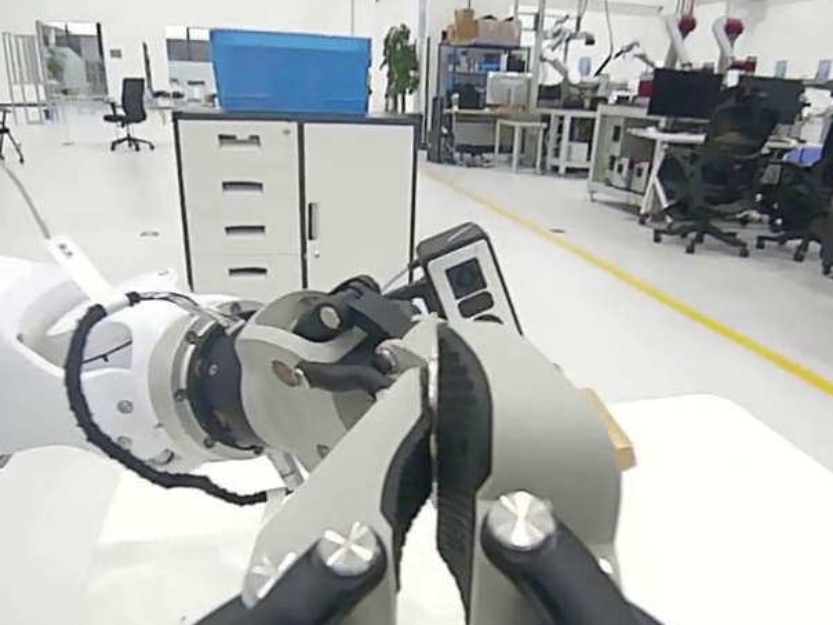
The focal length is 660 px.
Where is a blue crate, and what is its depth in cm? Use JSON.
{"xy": [297, 73], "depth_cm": 199.2}
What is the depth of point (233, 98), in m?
2.000
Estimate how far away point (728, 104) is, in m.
4.156
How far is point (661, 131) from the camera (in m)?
4.545
